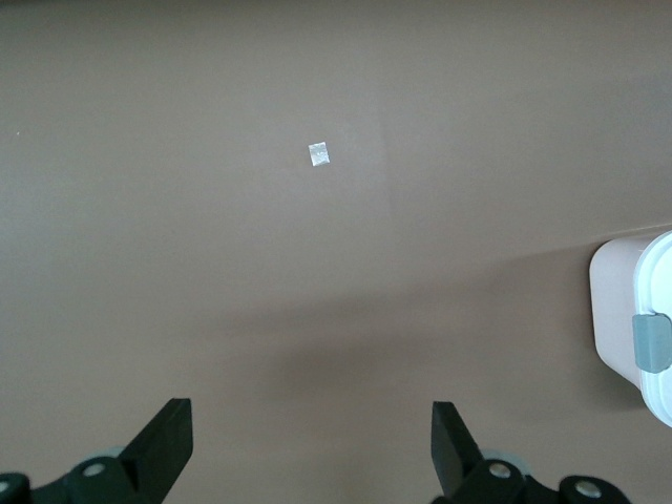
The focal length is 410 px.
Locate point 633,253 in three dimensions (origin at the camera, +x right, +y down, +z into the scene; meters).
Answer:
(0.343, -0.003, 0.470)

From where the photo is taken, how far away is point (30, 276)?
58.1 centimetres

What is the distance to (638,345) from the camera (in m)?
0.450

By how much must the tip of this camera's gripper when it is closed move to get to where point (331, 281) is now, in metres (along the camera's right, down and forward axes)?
(-0.001, -0.026, 0.418)

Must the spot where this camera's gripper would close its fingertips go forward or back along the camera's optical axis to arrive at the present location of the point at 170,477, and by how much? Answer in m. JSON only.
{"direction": "back", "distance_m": 0.034}

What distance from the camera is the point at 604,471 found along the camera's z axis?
0.618 m

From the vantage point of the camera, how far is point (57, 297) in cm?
58.5

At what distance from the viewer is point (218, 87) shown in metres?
0.550

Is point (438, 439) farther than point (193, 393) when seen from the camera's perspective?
No

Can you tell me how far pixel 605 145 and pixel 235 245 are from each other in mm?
535

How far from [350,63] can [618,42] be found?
1.193 feet

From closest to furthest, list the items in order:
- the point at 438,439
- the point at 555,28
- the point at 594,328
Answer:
1. the point at 438,439
2. the point at 555,28
3. the point at 594,328

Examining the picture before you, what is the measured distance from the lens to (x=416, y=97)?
0.553m

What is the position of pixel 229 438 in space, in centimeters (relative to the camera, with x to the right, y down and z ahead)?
(-16.6, 27.4, 61.1)

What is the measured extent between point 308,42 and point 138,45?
0.229 m

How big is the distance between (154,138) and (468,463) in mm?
576

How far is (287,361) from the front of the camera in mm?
597

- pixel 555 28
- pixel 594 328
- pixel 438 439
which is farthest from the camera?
pixel 594 328

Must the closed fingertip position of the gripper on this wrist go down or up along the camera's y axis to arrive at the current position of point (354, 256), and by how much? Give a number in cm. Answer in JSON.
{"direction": "up", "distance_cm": 6.2}

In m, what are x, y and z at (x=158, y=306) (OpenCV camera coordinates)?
(-0.262, 0.072, 0.586)

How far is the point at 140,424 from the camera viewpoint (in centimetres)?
60.8

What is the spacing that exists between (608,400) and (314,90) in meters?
0.623

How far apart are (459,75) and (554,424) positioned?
52.9 centimetres

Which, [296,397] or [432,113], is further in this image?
[296,397]

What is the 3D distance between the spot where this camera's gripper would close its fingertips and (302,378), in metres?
0.453

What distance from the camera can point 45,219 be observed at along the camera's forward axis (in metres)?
0.571

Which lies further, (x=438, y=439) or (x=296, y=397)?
(x=296, y=397)
